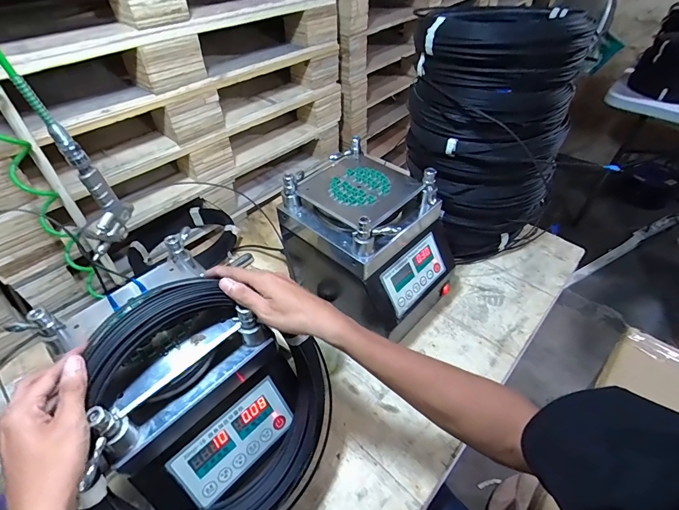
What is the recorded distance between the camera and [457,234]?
85.0cm

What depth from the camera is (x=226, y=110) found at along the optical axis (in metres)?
1.03

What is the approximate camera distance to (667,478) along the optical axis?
0.26m

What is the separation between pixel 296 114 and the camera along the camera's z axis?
4.065 feet

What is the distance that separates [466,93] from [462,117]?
0.138 feet

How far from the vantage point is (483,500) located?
46.54 inches

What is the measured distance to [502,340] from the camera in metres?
0.74

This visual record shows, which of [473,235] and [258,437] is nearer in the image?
[258,437]

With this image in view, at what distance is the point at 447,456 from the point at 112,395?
0.49 meters

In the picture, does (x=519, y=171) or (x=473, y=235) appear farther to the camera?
(x=473, y=235)

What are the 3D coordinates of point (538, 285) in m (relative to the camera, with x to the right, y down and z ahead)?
(0.463, 0.071, 0.841)

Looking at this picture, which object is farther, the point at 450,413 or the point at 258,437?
the point at 258,437

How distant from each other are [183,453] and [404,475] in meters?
0.34

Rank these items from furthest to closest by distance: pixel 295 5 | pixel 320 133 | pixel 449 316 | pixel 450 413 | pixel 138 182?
pixel 320 133
pixel 295 5
pixel 138 182
pixel 449 316
pixel 450 413

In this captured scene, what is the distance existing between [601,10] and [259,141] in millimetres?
1172

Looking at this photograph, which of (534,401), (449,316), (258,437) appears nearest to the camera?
(258,437)

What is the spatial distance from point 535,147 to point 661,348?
0.63 metres

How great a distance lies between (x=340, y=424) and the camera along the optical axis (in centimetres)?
62.9

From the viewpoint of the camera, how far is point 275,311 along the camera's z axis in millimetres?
407

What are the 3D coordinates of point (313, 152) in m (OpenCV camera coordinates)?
(-0.093, -0.369, 1.307)

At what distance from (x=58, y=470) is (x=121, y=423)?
0.243ft

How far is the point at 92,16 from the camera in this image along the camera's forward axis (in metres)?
0.87

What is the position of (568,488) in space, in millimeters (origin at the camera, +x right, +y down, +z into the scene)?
(196, 199, 309)
